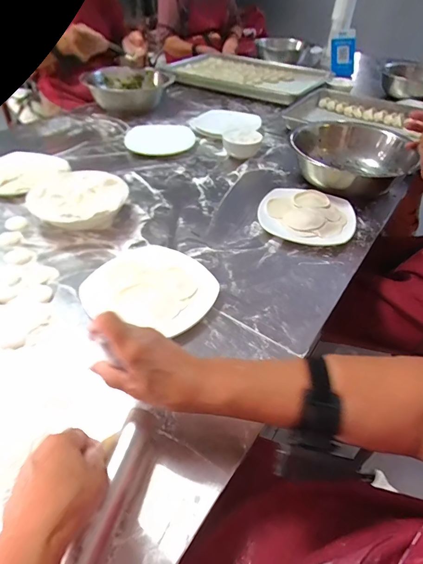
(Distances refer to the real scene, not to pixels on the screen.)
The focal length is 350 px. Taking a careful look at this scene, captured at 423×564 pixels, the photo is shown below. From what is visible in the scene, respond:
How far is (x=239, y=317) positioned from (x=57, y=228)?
373 mm

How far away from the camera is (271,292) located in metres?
0.550

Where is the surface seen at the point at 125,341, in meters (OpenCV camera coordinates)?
(-0.078, 0.054, 0.316)

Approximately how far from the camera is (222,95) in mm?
1222

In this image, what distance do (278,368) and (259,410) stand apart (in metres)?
0.045

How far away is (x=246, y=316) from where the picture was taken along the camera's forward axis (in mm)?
508

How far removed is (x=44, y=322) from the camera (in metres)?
0.476

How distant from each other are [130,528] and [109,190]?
20.50 inches

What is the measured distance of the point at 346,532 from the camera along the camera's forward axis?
340mm

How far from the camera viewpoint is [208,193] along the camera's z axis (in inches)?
29.65

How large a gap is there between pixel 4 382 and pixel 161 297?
0.729ft

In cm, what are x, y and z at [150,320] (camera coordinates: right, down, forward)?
(-8.5, 5.4, 47.9)

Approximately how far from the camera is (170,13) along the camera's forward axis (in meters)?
1.612

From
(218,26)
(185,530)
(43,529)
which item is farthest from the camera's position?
(218,26)

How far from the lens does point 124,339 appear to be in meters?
0.317

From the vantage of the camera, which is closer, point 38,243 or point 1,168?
point 38,243

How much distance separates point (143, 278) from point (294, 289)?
24.0 centimetres

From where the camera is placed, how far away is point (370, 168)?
840 millimetres

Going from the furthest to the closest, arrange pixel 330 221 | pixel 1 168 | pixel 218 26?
pixel 218 26
pixel 1 168
pixel 330 221

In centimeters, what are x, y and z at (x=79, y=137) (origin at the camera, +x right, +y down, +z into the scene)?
(-34.8, -37.8, 90.9)

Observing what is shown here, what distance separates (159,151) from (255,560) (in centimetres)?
86.8

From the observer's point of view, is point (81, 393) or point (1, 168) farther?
point (1, 168)

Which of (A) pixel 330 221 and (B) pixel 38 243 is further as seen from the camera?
(A) pixel 330 221
